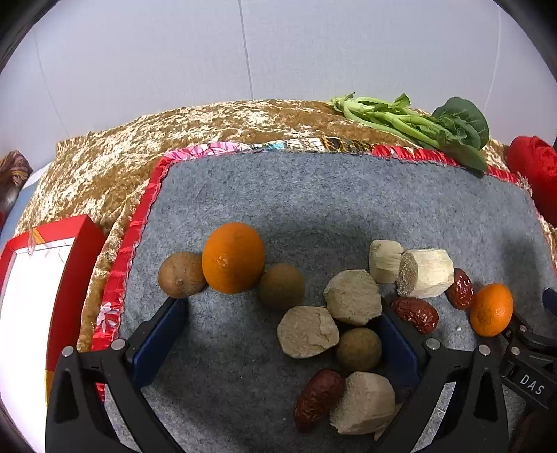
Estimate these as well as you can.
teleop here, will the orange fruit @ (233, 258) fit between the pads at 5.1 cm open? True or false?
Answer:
True.
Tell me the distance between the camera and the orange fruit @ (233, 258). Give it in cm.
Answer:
8.4
